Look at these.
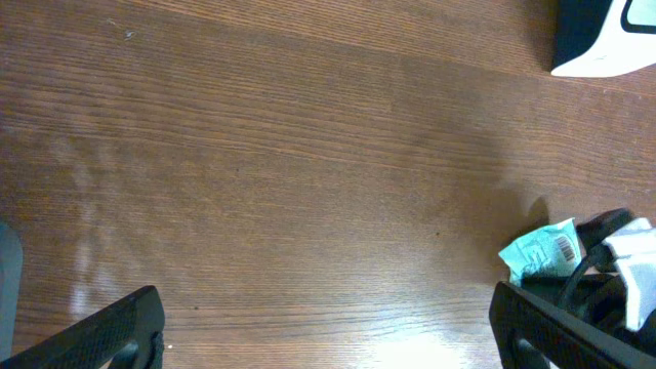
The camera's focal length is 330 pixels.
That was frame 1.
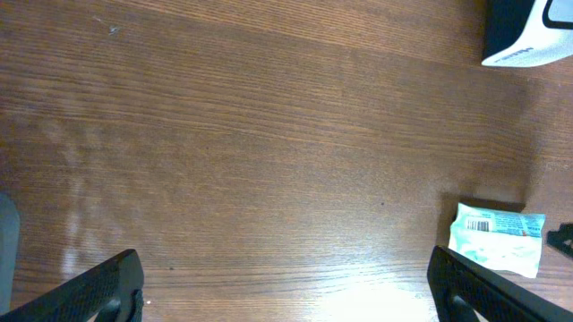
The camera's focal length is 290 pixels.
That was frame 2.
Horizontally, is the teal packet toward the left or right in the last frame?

Right

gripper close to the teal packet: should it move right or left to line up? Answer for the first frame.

Right

